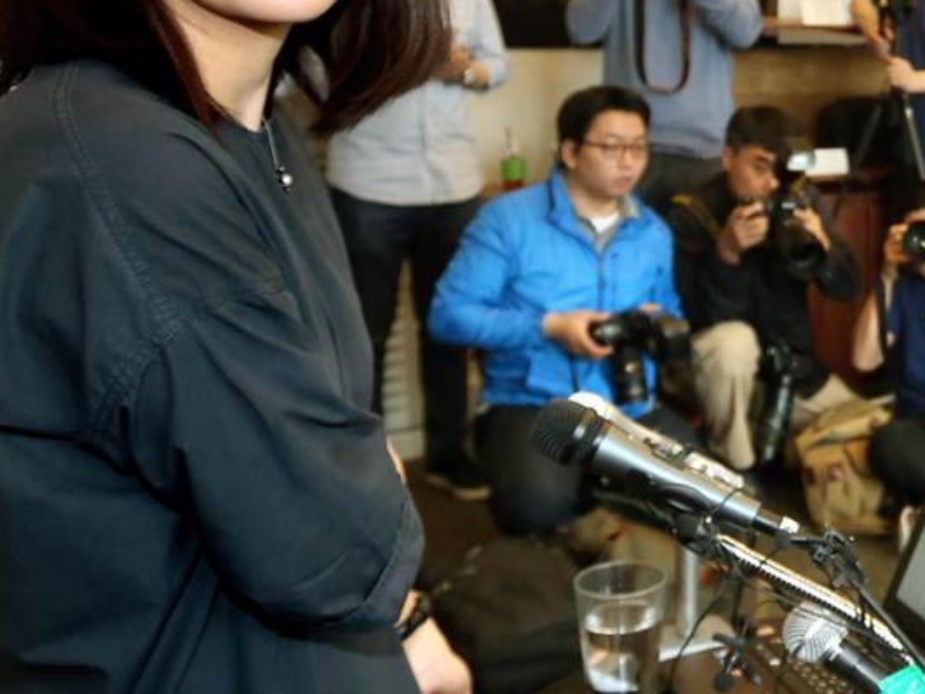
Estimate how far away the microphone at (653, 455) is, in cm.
92.3
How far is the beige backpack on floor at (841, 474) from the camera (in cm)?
299.4
